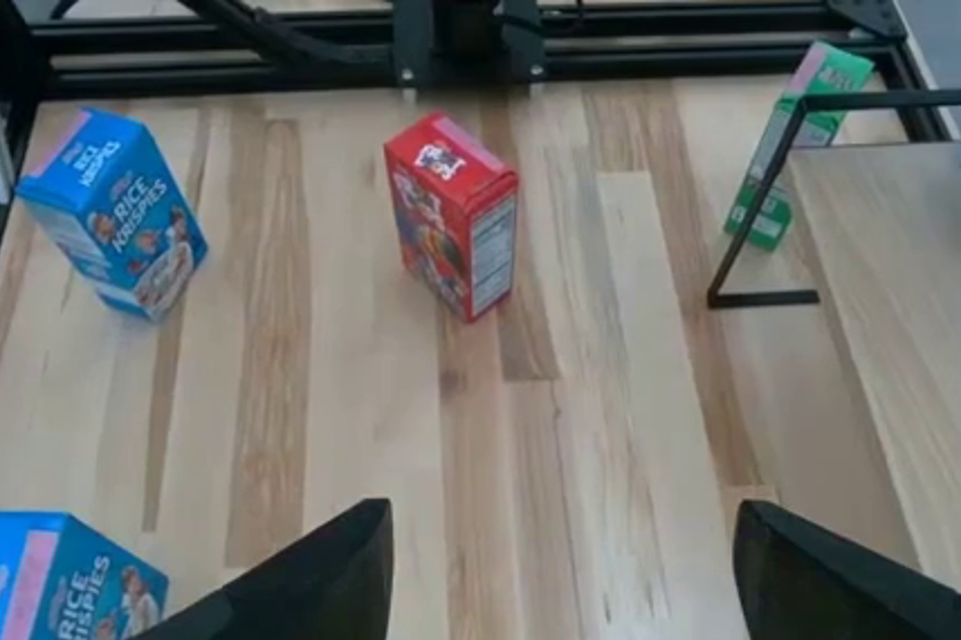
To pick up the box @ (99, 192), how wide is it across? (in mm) 81 mm
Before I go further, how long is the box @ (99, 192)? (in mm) 123 mm
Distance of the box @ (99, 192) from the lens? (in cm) 42 cm
